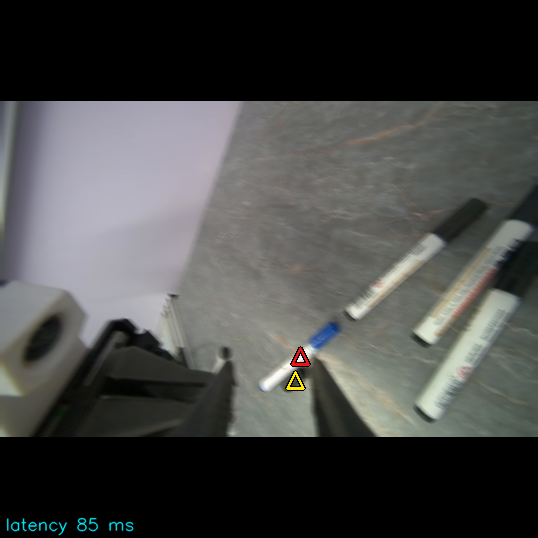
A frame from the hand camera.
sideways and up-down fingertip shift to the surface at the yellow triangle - Right 3.0 centimetres / down 13.8 centimetres
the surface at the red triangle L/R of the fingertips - Right
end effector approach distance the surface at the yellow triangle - 8.5 centimetres
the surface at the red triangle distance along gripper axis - 9.5 centimetres
